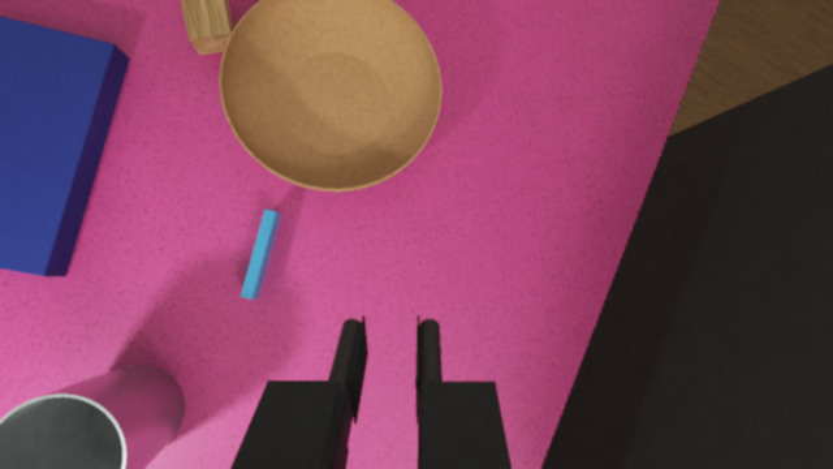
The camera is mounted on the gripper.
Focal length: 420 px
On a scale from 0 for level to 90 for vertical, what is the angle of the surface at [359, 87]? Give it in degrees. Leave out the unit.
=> 0
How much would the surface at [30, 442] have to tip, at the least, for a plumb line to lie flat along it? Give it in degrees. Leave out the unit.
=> 1
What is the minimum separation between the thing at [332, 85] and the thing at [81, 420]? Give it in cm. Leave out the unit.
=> 17.2
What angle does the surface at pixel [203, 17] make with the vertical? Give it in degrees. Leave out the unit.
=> 90
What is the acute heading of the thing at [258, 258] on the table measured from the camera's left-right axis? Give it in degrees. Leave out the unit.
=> 77
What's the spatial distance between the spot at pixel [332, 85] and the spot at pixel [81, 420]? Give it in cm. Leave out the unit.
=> 32.6
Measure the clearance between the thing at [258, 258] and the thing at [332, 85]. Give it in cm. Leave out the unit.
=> 2.7
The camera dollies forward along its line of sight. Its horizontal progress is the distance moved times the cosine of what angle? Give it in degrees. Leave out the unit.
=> 80
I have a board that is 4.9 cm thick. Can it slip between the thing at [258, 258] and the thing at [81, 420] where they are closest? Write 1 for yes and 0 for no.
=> 1
